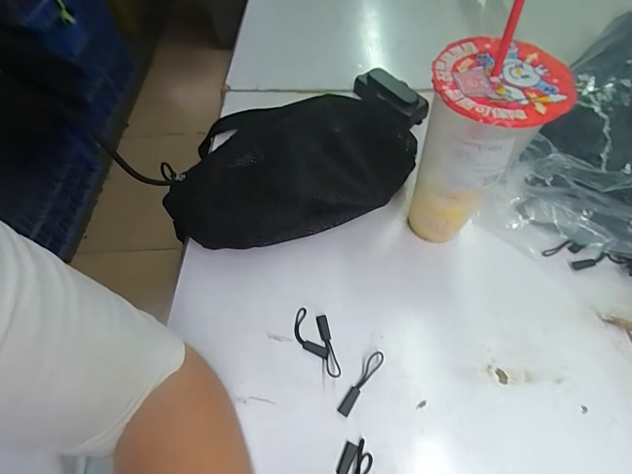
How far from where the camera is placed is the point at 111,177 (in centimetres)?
139.5

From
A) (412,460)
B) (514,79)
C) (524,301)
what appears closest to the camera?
(514,79)

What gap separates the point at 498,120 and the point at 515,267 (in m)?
0.195

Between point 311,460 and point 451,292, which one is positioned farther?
point 451,292

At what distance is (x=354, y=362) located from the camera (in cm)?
31.5

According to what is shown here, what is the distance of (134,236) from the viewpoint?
4.942 feet

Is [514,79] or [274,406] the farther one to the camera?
[274,406]

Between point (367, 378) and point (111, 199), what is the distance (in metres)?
1.453

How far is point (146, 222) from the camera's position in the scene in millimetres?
1482

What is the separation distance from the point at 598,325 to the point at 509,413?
12.5cm

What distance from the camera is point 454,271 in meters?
0.357

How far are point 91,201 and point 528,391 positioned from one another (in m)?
1.598

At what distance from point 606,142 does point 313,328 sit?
338mm

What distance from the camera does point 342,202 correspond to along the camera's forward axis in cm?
33.8

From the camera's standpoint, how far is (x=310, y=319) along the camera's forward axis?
33.9 centimetres

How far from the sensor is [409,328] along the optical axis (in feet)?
1.086

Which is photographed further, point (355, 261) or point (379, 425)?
point (355, 261)

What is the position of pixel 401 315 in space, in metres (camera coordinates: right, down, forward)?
(0.080, 0.074, 0.337)

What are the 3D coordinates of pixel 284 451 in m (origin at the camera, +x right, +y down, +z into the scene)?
(-0.025, 0.172, 0.286)

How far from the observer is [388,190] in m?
0.360

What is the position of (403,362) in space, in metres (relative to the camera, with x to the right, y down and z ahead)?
(0.077, 0.111, 0.316)

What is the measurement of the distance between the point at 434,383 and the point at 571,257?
197 millimetres

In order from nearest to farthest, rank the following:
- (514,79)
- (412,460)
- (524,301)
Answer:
(514,79), (412,460), (524,301)
